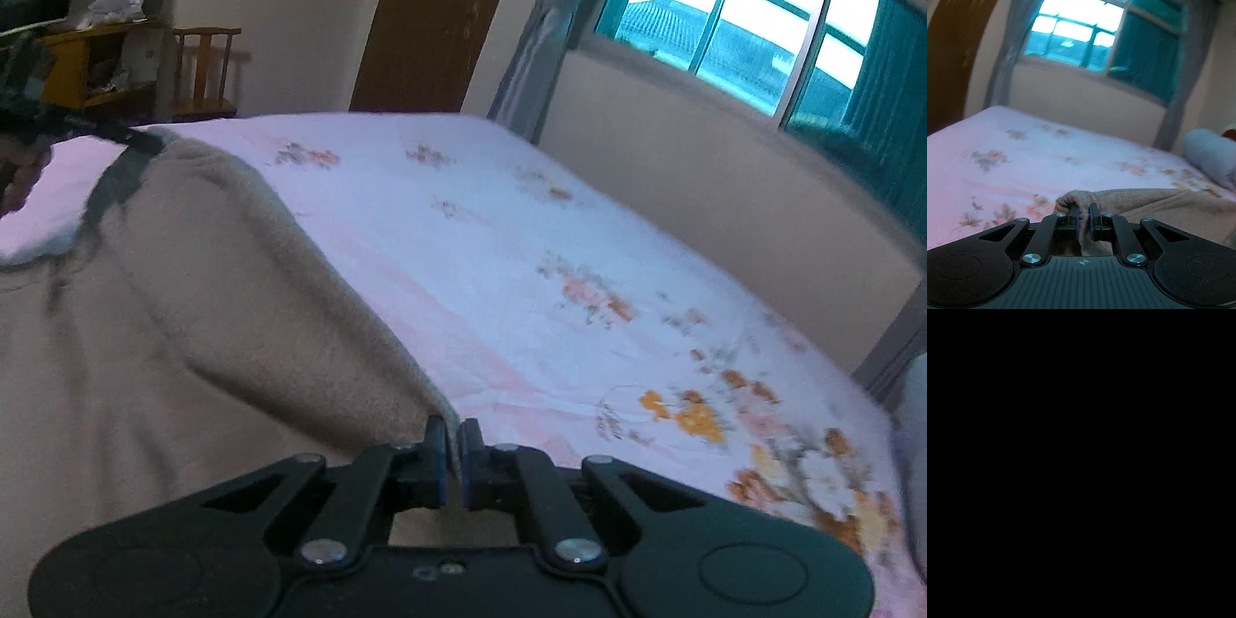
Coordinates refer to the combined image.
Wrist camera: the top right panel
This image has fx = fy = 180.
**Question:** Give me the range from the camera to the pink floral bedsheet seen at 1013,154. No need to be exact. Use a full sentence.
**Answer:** In this image, the depth of the pink floral bedsheet seen at 1013,154 is roughly 0.5 m.

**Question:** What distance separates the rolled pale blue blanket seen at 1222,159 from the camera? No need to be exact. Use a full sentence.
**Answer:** The rolled pale blue blanket seen at 1222,159 lies at roughly 0.8 m from the camera.

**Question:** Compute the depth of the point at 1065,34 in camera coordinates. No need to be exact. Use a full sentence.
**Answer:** The scene depth at the point at 1065,34 is 1.4 m.

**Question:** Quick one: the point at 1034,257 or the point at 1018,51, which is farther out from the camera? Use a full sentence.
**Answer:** Comparing the point at 1034,257 and the point at 1018,51, the more distant object is the point at 1018,51.

